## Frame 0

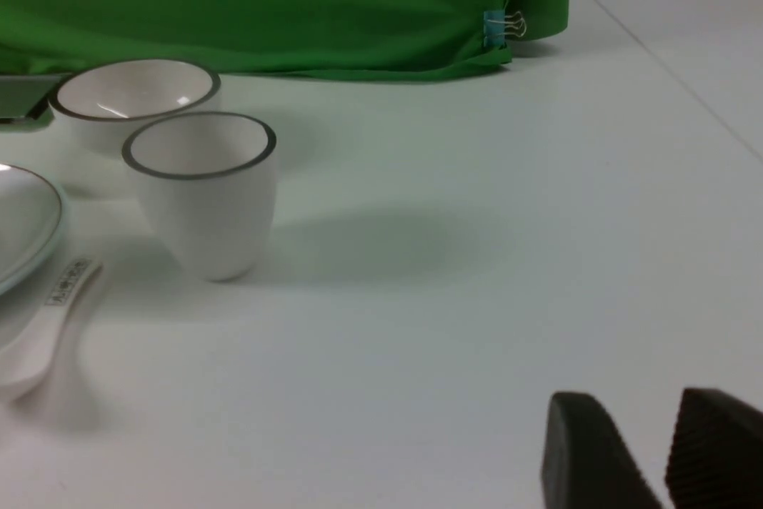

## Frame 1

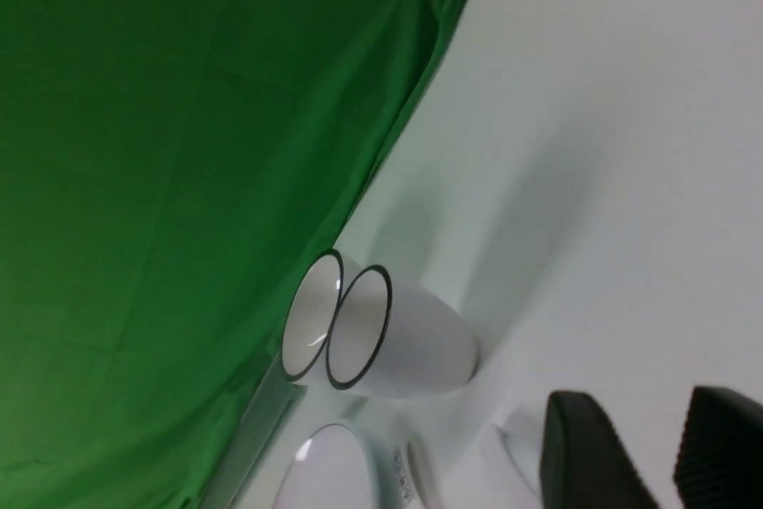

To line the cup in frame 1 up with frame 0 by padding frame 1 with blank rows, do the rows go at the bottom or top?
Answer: bottom
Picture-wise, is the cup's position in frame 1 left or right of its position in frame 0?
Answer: right
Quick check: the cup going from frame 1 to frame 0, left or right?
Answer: left
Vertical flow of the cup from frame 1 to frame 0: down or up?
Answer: up
